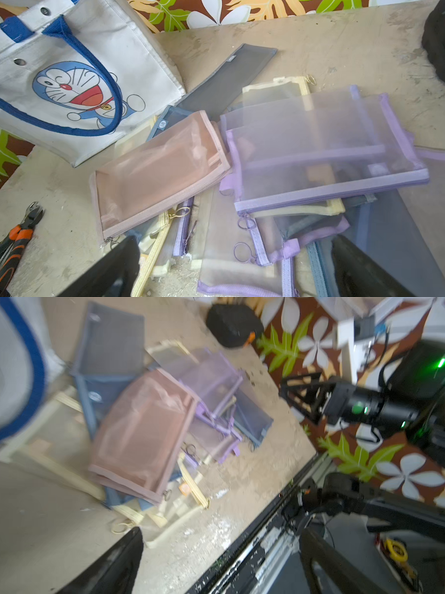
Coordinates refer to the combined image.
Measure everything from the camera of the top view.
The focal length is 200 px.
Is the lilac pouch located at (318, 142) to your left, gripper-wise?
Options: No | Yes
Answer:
No
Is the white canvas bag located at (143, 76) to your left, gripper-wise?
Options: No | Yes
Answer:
Yes
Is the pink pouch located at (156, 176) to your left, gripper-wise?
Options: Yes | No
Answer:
Yes
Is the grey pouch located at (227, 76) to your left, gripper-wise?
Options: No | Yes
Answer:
Yes
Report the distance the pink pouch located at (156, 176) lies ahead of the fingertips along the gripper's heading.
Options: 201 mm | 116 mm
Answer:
201 mm
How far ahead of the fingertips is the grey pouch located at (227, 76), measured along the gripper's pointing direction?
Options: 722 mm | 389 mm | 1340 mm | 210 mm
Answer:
389 mm
